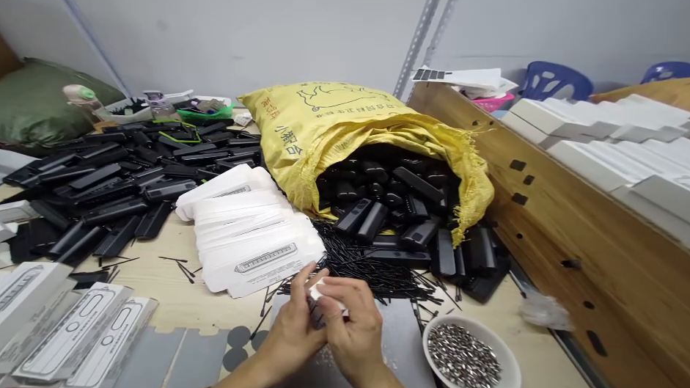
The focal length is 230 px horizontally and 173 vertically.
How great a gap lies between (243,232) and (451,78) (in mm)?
892

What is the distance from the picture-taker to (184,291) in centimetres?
37.0

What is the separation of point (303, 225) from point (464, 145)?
0.38 m

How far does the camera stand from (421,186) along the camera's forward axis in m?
0.52

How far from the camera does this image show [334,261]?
0.45m

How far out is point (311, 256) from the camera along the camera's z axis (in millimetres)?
450

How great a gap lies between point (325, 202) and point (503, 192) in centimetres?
38.1

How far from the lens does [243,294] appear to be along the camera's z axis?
1.243 ft

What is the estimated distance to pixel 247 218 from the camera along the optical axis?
446 millimetres

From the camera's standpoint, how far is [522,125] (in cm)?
52.6

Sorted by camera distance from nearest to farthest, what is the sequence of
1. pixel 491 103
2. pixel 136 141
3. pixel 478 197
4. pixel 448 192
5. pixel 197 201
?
pixel 197 201
pixel 478 197
pixel 448 192
pixel 136 141
pixel 491 103

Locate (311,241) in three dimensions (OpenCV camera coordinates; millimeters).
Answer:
(-72, 130, 467)

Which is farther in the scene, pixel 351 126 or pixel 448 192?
pixel 448 192

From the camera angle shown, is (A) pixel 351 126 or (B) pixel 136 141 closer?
(A) pixel 351 126

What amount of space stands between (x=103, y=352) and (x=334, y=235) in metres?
0.42

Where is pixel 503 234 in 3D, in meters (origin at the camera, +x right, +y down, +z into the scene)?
(0.321, 0.113, 0.546)

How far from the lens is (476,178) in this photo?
0.50 m

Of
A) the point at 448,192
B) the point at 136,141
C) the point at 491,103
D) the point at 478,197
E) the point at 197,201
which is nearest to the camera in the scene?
the point at 197,201

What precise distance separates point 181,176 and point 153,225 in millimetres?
202

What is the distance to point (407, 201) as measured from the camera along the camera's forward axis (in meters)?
0.53

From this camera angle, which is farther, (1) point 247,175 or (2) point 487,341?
(1) point 247,175

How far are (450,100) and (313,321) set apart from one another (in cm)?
81.6

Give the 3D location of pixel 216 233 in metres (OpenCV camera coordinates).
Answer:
(-0.253, 0.103, 0.416)
